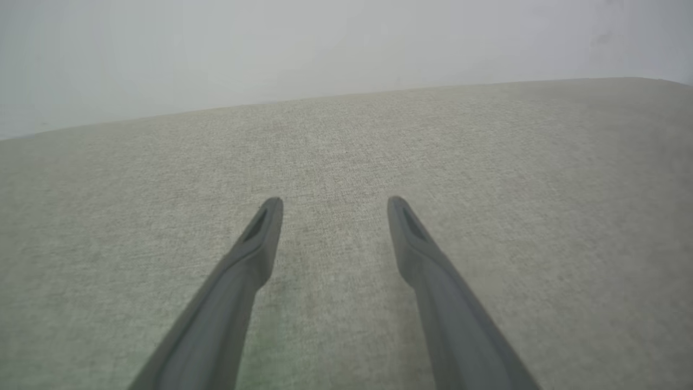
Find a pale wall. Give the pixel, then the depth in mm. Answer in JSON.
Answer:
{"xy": [270, 43], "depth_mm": 437}

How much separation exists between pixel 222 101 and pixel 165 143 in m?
0.29

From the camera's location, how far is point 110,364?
9.2 cm

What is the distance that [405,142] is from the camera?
0.21 m

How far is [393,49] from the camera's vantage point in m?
0.48

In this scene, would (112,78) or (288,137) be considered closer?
(288,137)

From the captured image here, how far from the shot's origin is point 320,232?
13.7 cm

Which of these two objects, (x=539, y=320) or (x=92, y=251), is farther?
(x=92, y=251)

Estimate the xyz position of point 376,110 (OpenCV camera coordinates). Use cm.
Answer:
(2.9, -7.4, 25.8)

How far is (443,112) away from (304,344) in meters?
0.23

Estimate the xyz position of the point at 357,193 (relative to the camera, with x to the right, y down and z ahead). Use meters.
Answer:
(0.007, 0.005, 0.160)

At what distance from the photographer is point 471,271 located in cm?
11.9

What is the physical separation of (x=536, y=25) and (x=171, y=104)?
0.71 meters

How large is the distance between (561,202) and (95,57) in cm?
62.0

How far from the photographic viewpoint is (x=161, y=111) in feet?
1.54

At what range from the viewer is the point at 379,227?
5.48 inches

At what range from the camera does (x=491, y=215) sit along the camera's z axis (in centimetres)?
14.4

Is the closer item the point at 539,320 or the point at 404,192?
the point at 539,320
